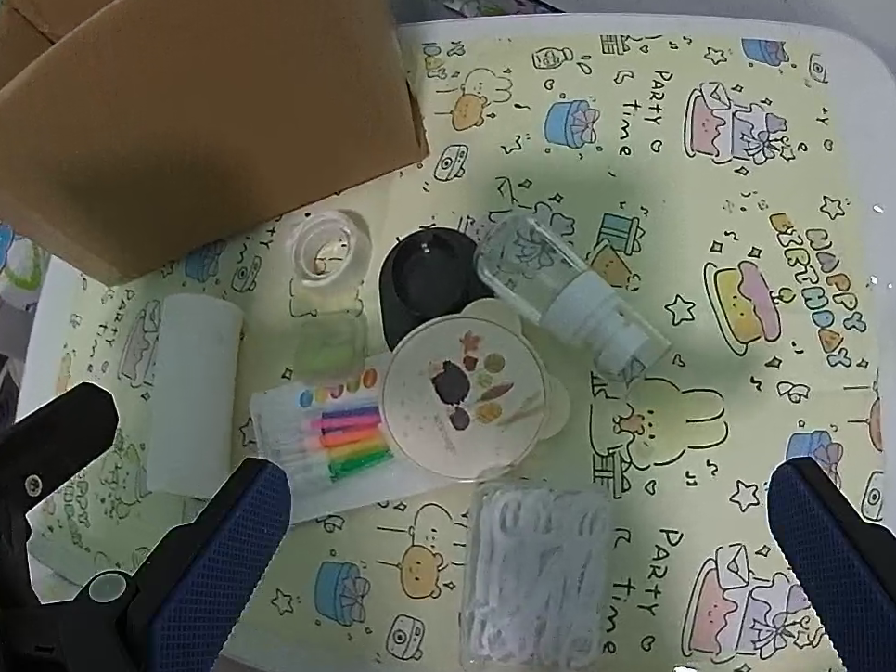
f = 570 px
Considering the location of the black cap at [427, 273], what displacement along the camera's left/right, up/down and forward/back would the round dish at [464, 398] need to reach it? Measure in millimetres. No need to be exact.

20mm left; 56mm up; 24mm forward.

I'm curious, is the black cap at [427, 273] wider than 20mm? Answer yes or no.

Yes.

